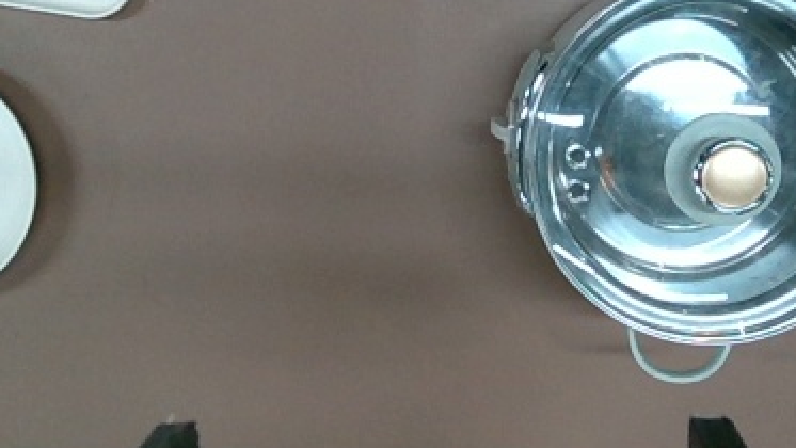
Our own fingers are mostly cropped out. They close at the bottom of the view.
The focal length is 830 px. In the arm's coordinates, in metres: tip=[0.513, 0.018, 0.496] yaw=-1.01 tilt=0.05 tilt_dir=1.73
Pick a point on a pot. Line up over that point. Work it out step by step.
Pot: pixel (718, 178)
Going straight down, the gripper lands at: (508, 161)
Gap right in the picture ≈ 0.125 m
Gap up in the picture ≈ 0.002 m
Picture right, in the arm's axes = (cos(yaw), sin(yaw)) = (cos(-1.01), sin(-1.01)) = (0.532, -0.847)
Picture up, in the arm's axes = (-sin(yaw), cos(yaw)) = (0.847, 0.532)
Move = gap right · picture right + gap up · picture up = 0.125 · (0.532, -0.847) + 0.002 · (0.847, 0.532) = (0.068, -0.105) m
New position = tip + move = (0.513, 0.018) + (0.068, -0.105) = (0.581, -0.087) m
Distance to move = √(0.068² + (-0.105)²) = 0.125 m
Lined up to begin with (within 0.02 m)? 0.125 ≥ 0.02, so no
